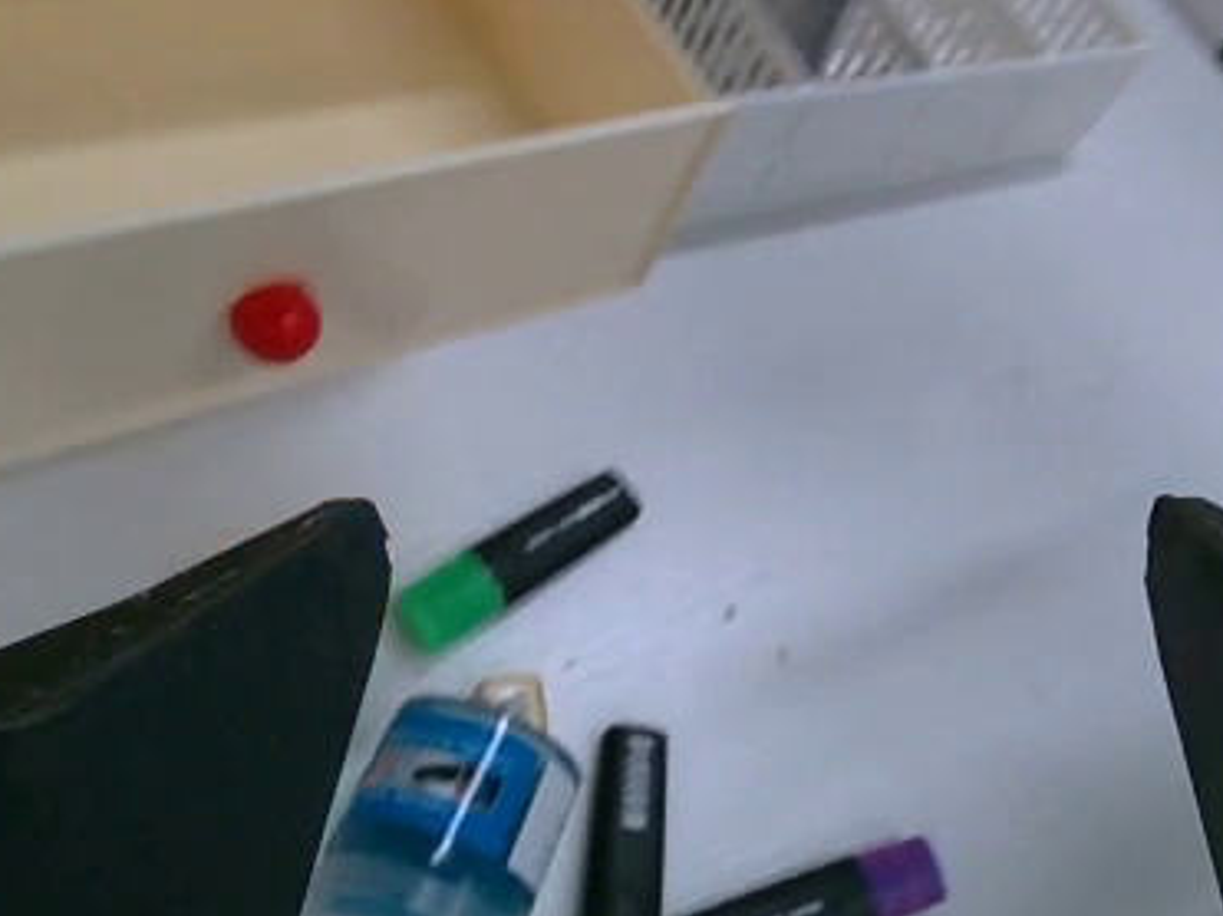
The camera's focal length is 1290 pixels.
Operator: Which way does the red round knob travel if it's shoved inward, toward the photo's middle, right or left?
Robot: right
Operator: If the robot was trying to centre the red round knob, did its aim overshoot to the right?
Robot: yes
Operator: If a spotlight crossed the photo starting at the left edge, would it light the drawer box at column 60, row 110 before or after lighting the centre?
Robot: before
